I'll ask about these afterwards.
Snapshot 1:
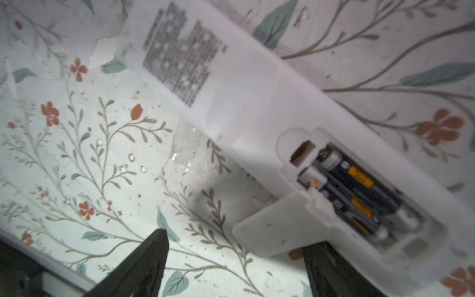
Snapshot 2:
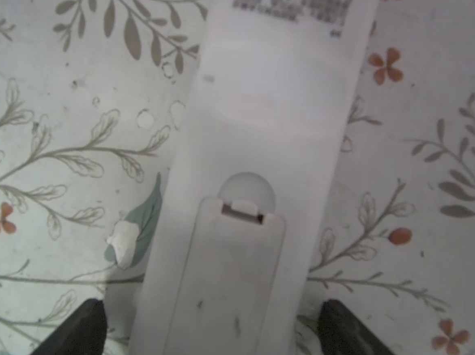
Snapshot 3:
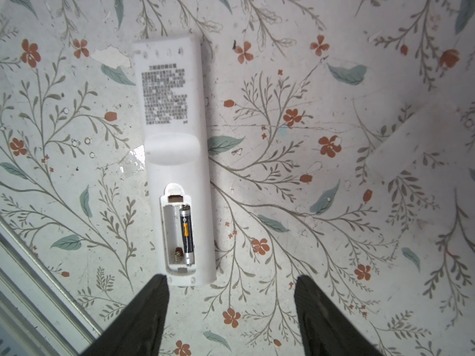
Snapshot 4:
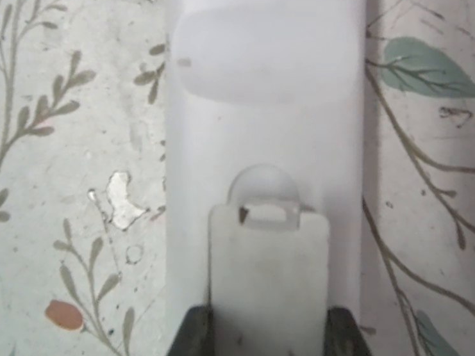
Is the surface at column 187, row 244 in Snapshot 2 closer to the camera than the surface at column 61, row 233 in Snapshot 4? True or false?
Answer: True
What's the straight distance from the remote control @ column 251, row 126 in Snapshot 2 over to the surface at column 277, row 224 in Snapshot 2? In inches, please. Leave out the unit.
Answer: 1.0
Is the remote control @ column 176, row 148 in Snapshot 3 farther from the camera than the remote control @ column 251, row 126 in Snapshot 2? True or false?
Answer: True
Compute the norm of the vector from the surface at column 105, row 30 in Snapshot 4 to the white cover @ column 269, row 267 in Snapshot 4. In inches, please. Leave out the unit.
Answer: 2.8
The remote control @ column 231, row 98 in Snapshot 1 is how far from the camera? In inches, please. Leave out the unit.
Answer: 2.9
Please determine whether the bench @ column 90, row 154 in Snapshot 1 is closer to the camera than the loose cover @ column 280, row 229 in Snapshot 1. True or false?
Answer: False
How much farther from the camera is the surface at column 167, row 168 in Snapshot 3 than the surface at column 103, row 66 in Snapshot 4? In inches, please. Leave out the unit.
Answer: 1.2
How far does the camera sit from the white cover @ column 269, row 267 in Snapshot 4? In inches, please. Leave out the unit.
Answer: 3.8
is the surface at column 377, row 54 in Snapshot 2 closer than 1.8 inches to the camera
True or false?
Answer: False
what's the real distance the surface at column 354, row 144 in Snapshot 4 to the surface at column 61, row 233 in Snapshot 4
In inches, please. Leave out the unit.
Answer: 3.3
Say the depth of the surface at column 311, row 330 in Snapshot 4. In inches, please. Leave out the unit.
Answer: 3.9
